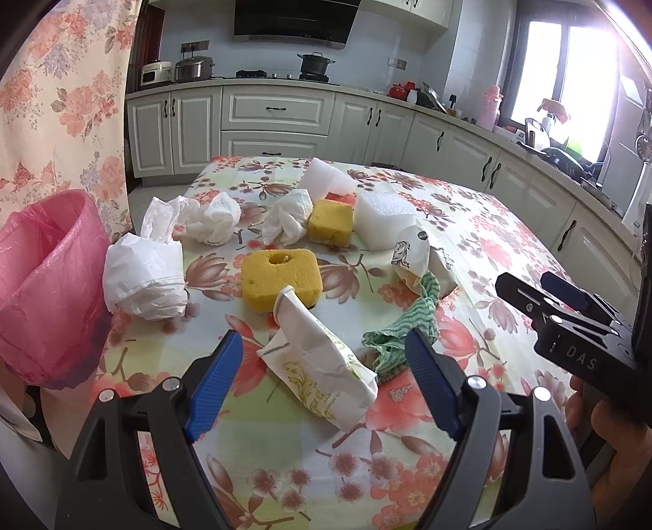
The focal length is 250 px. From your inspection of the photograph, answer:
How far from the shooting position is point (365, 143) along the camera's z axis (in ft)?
5.293

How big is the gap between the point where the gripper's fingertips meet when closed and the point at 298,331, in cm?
2.3

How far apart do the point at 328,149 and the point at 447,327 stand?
165.1 centimetres

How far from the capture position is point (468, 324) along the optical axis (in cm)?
23.8

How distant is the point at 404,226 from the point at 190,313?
0.822 feet

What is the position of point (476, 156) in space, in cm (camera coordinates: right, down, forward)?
(73.6, -54.0, 96.8)

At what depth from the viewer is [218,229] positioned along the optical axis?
0.247m

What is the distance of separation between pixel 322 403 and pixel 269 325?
0.089 meters

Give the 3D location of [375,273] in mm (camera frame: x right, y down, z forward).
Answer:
(57, 5, 275)

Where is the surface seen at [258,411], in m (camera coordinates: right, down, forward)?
(-0.046, 0.100, 0.151)

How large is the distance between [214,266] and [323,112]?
157.5 centimetres

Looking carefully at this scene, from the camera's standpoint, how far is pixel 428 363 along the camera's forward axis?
89 mm

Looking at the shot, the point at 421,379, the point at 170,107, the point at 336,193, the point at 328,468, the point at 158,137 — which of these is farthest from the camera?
the point at 158,137

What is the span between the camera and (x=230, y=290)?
227 mm

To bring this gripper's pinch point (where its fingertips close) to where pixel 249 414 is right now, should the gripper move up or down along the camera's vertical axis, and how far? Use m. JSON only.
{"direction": "down", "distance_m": 0.067}

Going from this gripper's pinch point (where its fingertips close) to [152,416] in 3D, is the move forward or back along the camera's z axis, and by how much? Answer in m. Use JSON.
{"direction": "back", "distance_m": 0.078}

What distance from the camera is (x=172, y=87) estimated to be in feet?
3.620

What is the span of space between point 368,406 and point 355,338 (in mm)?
84

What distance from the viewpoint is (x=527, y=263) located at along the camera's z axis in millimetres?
369

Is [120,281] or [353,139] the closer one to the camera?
[120,281]

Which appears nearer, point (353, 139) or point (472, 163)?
point (472, 163)

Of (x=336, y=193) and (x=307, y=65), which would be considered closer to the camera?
(x=336, y=193)

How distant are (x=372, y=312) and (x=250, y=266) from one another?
0.120m

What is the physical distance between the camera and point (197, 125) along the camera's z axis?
1340 millimetres

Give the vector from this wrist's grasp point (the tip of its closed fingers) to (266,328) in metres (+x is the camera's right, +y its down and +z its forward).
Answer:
(-0.049, 0.016, 0.073)

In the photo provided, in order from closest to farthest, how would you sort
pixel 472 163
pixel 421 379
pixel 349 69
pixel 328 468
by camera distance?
1. pixel 421 379
2. pixel 328 468
3. pixel 472 163
4. pixel 349 69

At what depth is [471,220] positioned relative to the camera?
1.462 feet
